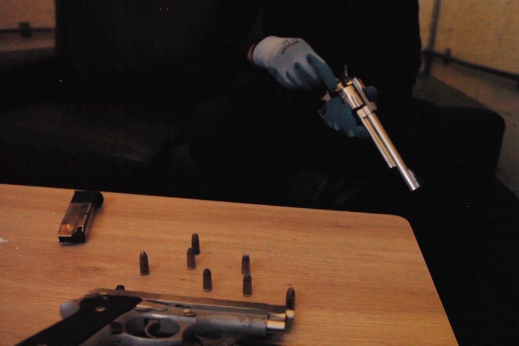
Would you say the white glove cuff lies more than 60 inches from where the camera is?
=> No.
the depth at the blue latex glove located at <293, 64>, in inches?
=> 44.8 inches.
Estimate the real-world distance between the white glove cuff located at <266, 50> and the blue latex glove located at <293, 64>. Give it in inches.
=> 2.9 inches.
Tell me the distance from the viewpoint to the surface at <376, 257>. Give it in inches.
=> 32.5 inches.
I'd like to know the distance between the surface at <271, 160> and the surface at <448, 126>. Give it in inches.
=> 13.5 inches.
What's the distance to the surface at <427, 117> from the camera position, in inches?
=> 44.3 inches.
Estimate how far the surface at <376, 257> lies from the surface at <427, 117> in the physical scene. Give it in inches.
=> 15.6 inches.
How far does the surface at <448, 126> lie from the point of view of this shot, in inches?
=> 43.9 inches.
